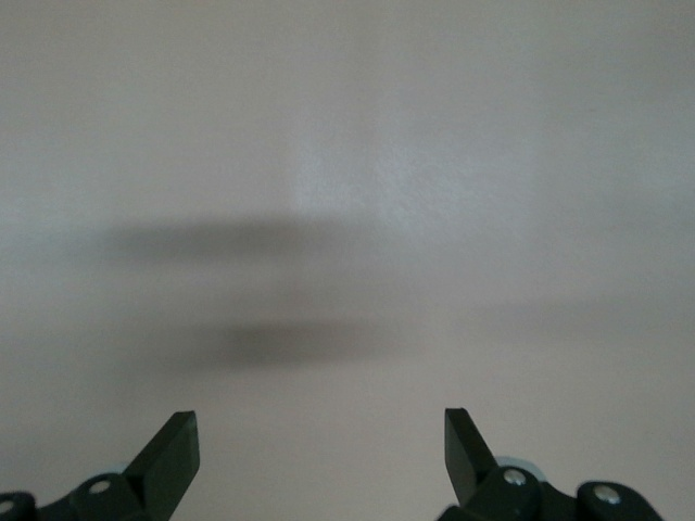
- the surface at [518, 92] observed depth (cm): 36
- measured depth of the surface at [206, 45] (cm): 34
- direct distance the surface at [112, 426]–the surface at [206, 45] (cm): 35
